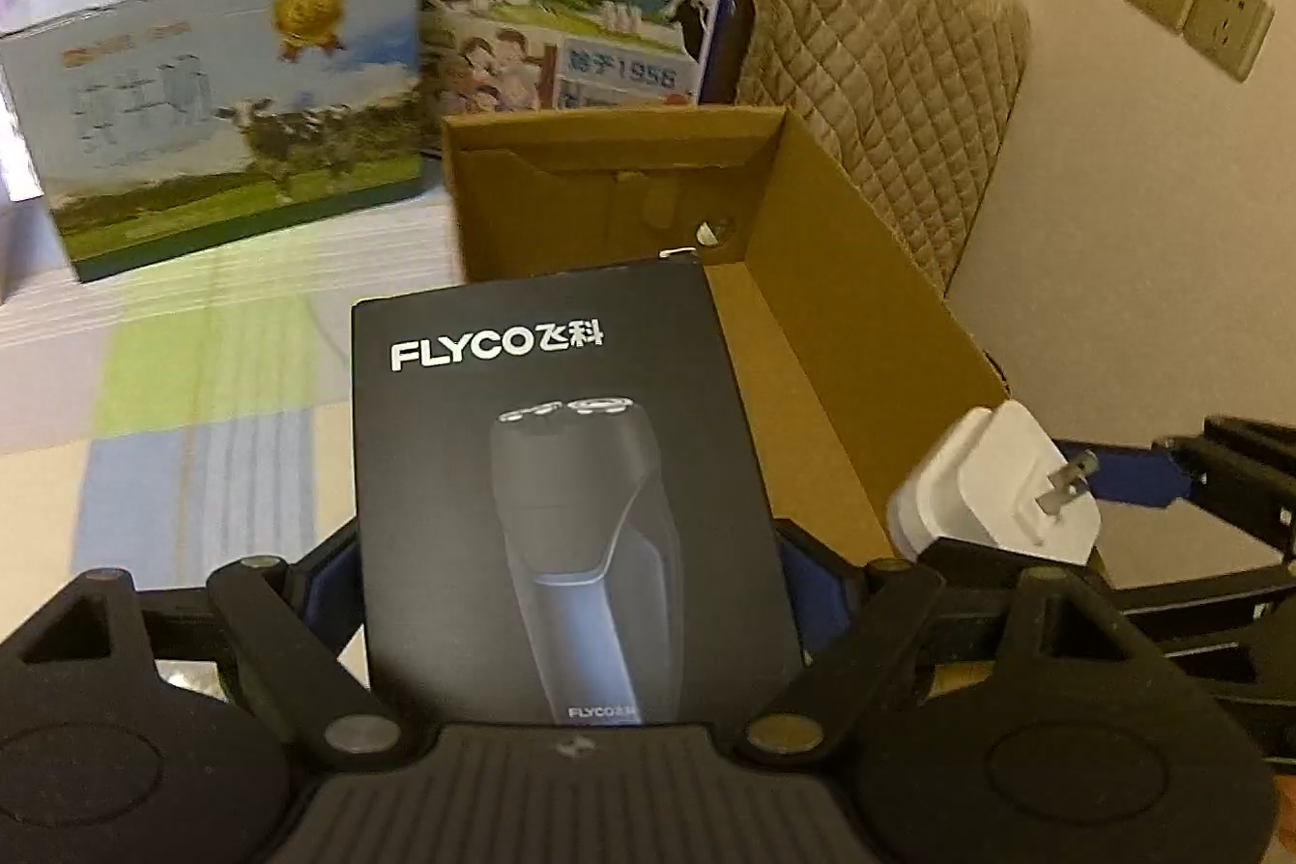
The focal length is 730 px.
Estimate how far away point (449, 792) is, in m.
0.05
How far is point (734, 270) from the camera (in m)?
0.51
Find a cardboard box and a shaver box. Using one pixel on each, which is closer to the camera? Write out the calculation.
Cardboard box: at (222, 84), depth ≈ 39.4 cm
Shaver box: at (572, 556), depth ≈ 12.3 cm
Depths: 12.3 < 39.4
Closer: shaver box
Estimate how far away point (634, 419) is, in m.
0.14
